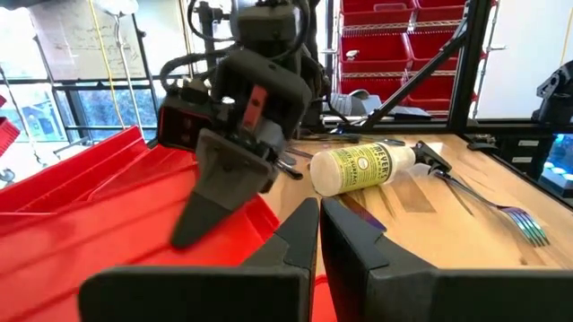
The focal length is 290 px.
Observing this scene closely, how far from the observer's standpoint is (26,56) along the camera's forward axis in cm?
328.0

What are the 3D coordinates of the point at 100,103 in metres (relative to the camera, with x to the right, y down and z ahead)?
(-2.235, -0.691, 3.495)

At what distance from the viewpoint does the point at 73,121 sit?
11.710ft

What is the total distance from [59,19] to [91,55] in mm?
447

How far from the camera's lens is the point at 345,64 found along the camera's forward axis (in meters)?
2.53

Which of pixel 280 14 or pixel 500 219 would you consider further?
pixel 500 219

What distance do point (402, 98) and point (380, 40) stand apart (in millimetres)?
2029

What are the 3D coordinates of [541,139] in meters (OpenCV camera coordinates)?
(0.635, -0.054, 0.709)

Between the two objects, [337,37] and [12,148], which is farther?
[12,148]

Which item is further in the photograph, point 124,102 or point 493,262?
point 124,102

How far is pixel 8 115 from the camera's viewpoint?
10.711 ft

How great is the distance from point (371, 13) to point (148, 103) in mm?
2616

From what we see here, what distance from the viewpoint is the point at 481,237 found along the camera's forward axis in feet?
1.19

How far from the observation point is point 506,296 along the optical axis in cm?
3.5

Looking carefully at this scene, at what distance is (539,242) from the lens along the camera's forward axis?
1.131 ft

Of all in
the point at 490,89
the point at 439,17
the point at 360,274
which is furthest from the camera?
the point at 490,89

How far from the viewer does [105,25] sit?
310.6 cm

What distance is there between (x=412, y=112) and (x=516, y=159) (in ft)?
0.93

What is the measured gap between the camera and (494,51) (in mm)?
2595

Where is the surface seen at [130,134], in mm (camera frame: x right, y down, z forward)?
(-254, -44, 473)

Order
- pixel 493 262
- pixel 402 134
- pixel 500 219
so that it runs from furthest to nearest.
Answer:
pixel 402 134 > pixel 500 219 > pixel 493 262

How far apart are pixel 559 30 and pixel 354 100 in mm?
2402

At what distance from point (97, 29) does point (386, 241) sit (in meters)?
3.79
